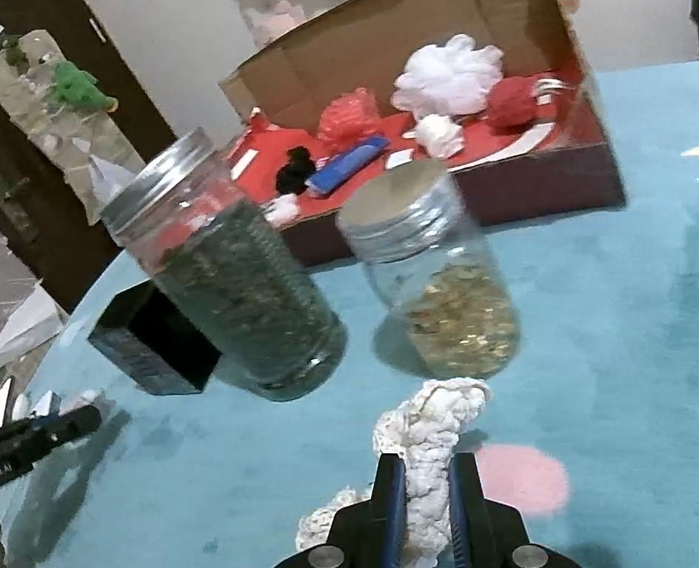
[INFO] the cream knitted cloth at pixel column 434, row 449 vs the spot at column 252, row 80 closest: The cream knitted cloth at pixel column 434, row 449
[INFO] more distant: the spot at column 587, row 4 or the spot at column 204, row 67: The spot at column 204, row 67
[INFO] estimated depth of the spot at column 144, row 390: 31.9 cm
[INFO] depth of the spot at column 75, row 280: 128.0 cm
